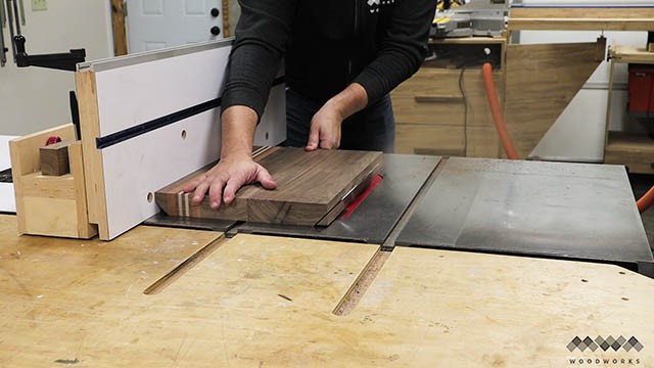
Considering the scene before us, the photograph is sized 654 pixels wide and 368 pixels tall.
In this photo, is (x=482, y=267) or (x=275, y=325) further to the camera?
(x=482, y=267)

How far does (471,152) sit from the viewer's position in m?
3.89

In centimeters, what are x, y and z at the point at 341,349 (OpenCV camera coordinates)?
(2, 18, 78)

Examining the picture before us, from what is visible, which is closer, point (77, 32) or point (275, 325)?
point (275, 325)

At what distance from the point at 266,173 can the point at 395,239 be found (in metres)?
0.31

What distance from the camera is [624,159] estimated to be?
3.99 m

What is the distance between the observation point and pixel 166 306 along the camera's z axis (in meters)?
0.90

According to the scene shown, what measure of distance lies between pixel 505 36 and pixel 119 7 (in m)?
2.62

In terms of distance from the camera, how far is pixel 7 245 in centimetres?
113

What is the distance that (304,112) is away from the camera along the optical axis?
204 cm

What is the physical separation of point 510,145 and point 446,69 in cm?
55

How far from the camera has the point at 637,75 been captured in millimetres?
3918

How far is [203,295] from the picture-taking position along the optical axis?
36.5 inches

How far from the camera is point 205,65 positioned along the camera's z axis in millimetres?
1488

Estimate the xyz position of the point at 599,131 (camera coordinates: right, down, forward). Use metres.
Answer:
(1.72, -0.33, 4.52)

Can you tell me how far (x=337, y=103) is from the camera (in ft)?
5.57

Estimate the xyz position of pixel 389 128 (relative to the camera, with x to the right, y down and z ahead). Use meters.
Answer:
(0.19, -0.16, 2.11)

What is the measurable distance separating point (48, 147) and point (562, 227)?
2.83ft

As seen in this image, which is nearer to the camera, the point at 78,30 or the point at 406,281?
the point at 406,281

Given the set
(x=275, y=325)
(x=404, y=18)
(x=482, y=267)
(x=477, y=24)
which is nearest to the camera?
(x=275, y=325)

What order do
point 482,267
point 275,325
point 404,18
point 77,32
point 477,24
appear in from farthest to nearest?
1. point 77,32
2. point 477,24
3. point 404,18
4. point 482,267
5. point 275,325

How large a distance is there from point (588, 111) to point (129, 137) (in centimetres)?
388

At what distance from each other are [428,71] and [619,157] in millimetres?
1202
